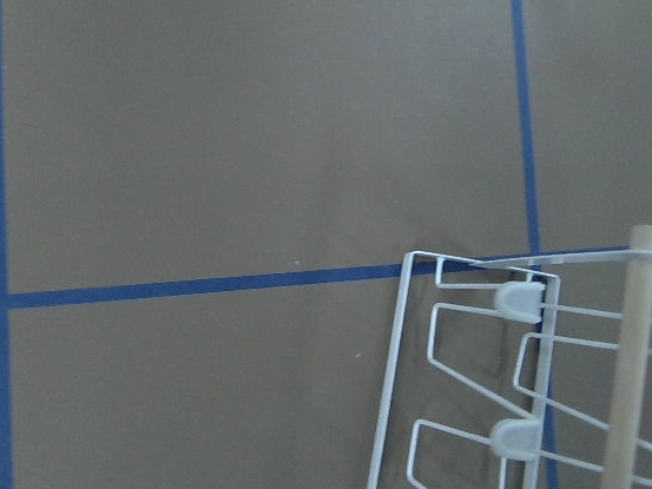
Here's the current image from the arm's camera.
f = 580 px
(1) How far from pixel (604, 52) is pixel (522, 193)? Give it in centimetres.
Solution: 14.9 cm.
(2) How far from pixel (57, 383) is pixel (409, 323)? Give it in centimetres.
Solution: 24.3 cm.
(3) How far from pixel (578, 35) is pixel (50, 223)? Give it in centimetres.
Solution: 43.4 cm.
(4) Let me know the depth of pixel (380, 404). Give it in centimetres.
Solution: 42.0 cm.
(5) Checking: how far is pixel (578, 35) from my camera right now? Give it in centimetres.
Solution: 47.2 cm.
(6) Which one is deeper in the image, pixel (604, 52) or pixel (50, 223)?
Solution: Pixel (604, 52).
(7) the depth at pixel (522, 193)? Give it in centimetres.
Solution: 45.4 cm.
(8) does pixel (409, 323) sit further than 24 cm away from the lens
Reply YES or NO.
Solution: YES.
